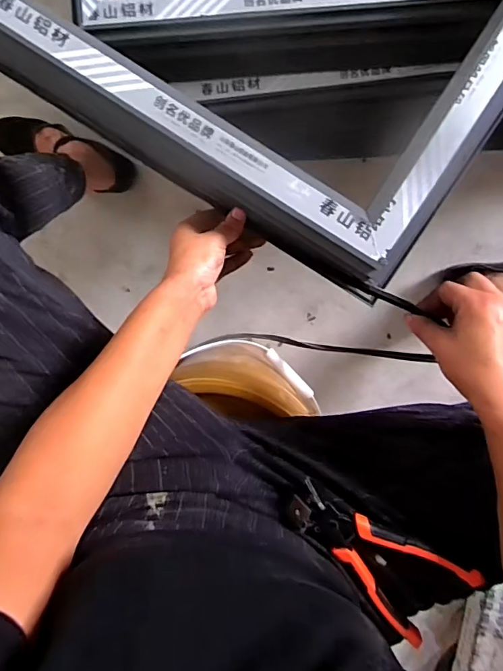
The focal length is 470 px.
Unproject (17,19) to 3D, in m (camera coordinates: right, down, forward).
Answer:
(-0.212, -0.285, 0.407)

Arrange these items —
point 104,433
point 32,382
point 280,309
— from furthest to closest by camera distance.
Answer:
point 280,309, point 32,382, point 104,433

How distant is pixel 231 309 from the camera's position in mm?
920

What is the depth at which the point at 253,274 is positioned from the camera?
90.2 centimetres

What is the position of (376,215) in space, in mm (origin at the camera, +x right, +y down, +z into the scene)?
(112, -108, 420)

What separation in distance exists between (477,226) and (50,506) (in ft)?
2.651

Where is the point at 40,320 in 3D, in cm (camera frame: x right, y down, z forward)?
(-20.3, -1.5, 45.3)

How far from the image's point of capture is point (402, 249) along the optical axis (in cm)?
43.7

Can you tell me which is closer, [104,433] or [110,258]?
[104,433]

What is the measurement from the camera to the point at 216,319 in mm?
921

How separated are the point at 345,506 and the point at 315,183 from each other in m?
0.302

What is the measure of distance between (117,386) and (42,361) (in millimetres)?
106

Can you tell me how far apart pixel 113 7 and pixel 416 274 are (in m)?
0.661

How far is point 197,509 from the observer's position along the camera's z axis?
1.341 feet

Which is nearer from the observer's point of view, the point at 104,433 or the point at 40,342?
the point at 104,433

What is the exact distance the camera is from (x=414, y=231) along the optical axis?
0.433 metres

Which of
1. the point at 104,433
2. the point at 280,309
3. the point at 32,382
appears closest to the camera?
the point at 104,433

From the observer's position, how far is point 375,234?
42.3cm

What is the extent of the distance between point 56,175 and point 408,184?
47.7 centimetres

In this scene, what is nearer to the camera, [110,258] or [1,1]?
[1,1]

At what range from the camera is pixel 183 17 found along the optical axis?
0.472m

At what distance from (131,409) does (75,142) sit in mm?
575

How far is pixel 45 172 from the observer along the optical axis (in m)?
0.618
